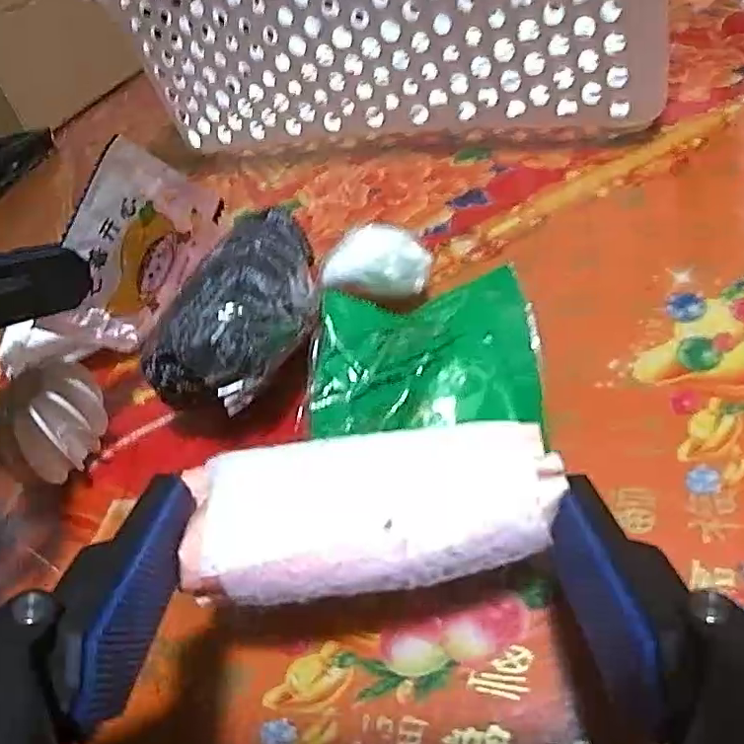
the small pale ball width (real) (cm): 3.3
depth at the wheel (cm): 17.1
the thin snack packet distance from lens (cm): 19.1
direct distance the wheel at (51, 420)–the rolled pink towel at (367, 514) (cm): 11.9
